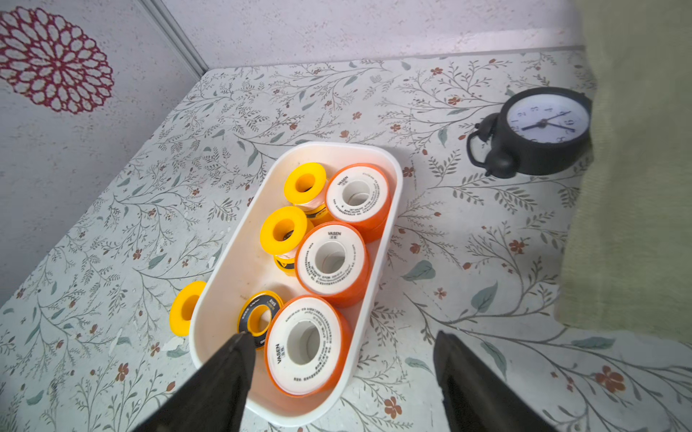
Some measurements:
- What forward advance puts the fingertips level with the clock near [537, 132] (inches)? Return JSON.
- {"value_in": 8.1}
- Is the fingertip distance to the orange spool near [308, 321] shorter than 2.2 inches? Return JSON.
- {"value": false}
- need to line the fingers up with the yellow sealing tape spool near [188, 296], which way, left or right? Return JSON.
- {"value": "left"}
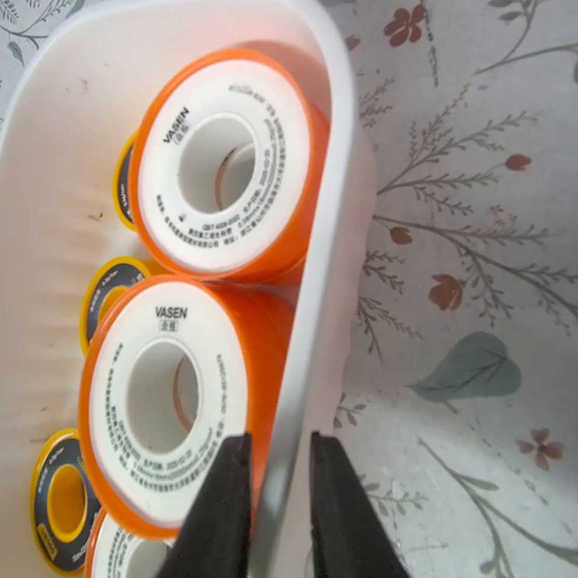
- What forward advance puts the fingertips level with the yellow sealing tape spool near [64, 503] (inches)? Return JSON.
- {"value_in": 1.9}
- Is the fingertip distance to the orange spool near [226, 162] shorter than 3 inches? Return JSON.
- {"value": false}
- need to line the fingers up with the yellow sealing tape spool near [64, 503], which way, left or right? Return JSON.
- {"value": "left"}
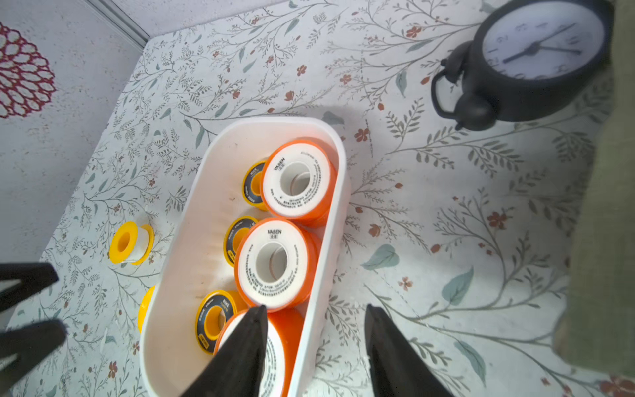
- What forward advance puts the fingertips level with the white storage box near [197, 270] (inches)? Return JSON.
- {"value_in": 4.7}
- Is the fingertip distance to the clock near [536, 51] shorter than 20 inches? Return JSON.
- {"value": true}
- need to line the fingers up with the orange spool near [298, 172], which way, left or right? Return JSON.
- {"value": "left"}
